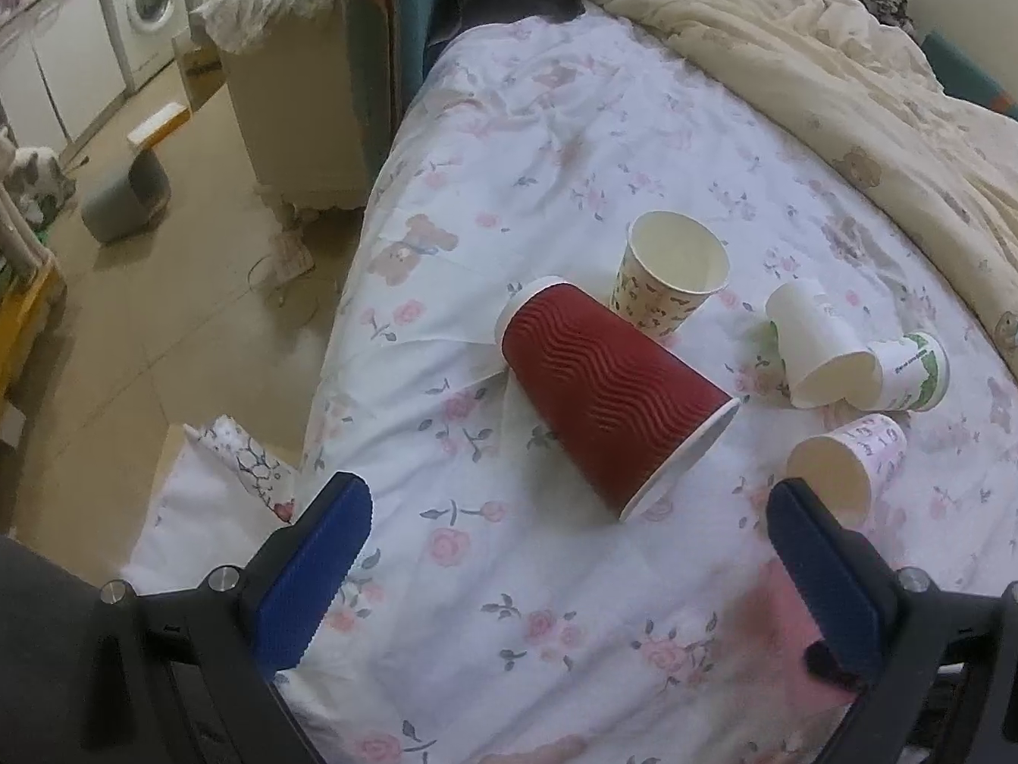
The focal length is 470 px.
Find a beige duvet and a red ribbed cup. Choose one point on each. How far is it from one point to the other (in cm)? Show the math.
Beige duvet: at (768, 48), depth ≈ 55.8 cm
Red ribbed cup: at (634, 414), depth ≈ 21.1 cm
Offset across the image ≈ 55.8 cm
Depth offset = 55.8 - 21.1 = 34.7 cm
Distance = √(offset across the image² + depth offset²) = √(55.8² + 34.7²) = 65.7 cm
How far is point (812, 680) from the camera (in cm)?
20.1
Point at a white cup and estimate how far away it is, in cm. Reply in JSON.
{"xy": [849, 462], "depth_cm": 23.3}
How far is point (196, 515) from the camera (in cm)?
43.9
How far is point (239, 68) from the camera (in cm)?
54.3
